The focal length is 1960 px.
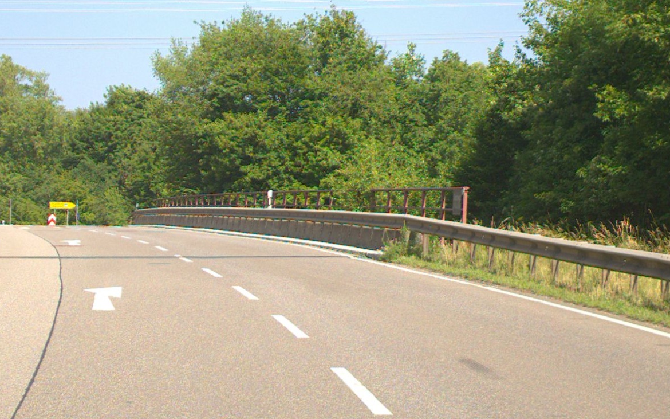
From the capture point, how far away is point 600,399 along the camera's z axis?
13381 millimetres

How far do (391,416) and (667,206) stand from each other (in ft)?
84.8

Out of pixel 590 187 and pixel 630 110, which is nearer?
pixel 630 110

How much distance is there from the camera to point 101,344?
56.1 feet

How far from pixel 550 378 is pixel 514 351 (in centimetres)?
193

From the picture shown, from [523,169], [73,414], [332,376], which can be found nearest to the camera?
[73,414]

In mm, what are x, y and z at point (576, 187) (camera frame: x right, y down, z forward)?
(4740, -428, 38501)

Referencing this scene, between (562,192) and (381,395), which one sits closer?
(381,395)

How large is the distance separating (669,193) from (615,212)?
6.41 ft

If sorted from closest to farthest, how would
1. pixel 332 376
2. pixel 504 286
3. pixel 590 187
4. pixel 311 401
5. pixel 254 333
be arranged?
pixel 311 401
pixel 332 376
pixel 254 333
pixel 504 286
pixel 590 187

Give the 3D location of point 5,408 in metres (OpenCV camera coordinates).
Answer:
(-2.10, 1.26, 12.50)

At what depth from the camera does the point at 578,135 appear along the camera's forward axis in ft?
128

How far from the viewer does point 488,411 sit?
41.6 feet

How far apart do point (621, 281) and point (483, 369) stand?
35.0ft

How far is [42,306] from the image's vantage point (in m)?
21.9

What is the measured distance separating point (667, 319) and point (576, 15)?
20.8 m

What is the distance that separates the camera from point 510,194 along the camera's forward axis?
44.6 m

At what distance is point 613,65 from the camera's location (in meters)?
37.3

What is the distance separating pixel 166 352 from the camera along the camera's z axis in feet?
53.6

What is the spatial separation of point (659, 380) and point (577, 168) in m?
24.0

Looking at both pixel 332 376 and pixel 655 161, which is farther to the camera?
pixel 655 161

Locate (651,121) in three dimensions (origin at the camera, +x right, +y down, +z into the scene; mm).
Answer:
(5649, -1552, 35023)

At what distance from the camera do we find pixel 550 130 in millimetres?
39786
